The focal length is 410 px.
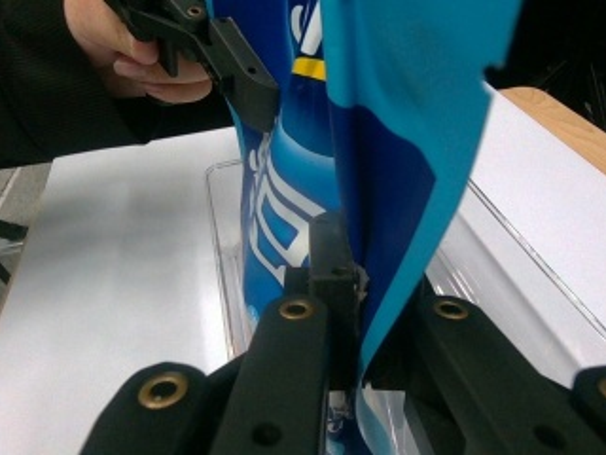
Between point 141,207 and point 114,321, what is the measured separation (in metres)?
0.122

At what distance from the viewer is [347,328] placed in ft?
0.255

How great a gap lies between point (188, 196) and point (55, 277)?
126 millimetres

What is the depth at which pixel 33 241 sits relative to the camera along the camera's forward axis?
0.357 metres

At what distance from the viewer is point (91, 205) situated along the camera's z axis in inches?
15.16

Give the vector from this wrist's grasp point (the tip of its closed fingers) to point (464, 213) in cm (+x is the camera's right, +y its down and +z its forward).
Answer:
(12.3, -1.8, 22.5)

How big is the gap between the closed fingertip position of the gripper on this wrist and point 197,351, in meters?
0.188

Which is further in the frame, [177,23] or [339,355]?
[177,23]

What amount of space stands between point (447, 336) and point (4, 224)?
1.540m

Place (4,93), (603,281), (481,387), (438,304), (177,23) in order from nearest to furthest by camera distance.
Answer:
1. (481,387)
2. (438,304)
3. (177,23)
4. (4,93)
5. (603,281)

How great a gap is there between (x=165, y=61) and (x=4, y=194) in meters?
1.643

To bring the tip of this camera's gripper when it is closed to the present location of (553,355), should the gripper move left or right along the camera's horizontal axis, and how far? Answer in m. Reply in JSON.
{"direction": "right", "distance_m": 0.141}

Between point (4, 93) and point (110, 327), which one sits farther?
point (110, 327)

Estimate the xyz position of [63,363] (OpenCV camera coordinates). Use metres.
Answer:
(-0.156, 0.089, 0.269)

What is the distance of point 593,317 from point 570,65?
4.323 ft

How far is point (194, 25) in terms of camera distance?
0.171 m

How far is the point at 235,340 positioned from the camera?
0.880ft

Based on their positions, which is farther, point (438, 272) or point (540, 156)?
point (540, 156)

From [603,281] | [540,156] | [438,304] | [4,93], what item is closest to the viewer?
[438,304]

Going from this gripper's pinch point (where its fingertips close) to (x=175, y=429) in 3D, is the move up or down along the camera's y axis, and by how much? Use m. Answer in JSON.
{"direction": "down", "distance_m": 0.018}

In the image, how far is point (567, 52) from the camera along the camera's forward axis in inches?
48.99

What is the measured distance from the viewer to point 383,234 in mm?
72

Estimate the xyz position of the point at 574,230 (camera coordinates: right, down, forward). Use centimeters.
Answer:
(21.1, 0.2, 31.4)

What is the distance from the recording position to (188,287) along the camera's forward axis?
30.6 cm

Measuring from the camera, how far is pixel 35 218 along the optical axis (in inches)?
14.96

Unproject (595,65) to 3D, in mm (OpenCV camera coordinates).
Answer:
(891, -493, 1231)

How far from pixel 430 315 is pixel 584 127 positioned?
48.4 centimetres
